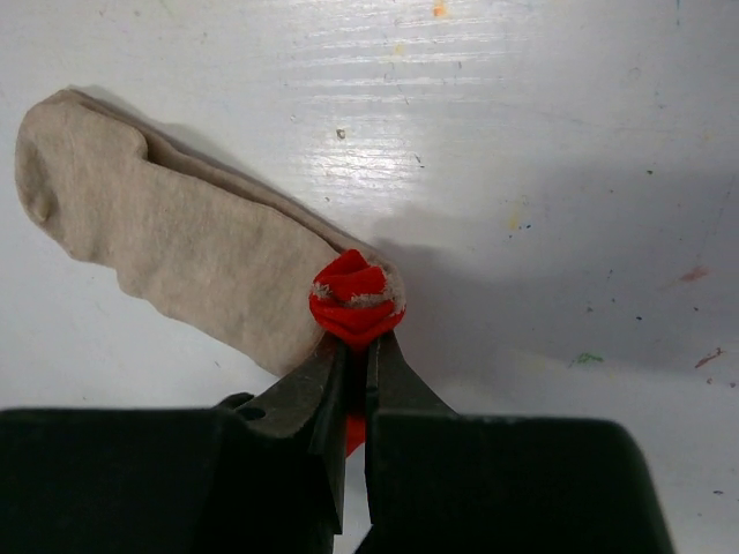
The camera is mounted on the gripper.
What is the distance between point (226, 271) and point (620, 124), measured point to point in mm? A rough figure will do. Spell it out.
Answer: One hundred thirty-eight millimetres
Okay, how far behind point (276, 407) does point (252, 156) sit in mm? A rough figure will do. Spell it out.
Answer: Seventy-five millimetres
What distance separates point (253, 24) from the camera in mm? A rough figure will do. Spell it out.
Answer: One hundred thirty millimetres
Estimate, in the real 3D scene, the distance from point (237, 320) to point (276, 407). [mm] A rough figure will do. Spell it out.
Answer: One hundred fifteen millimetres
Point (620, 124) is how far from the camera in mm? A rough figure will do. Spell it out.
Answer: One hundred six millimetres
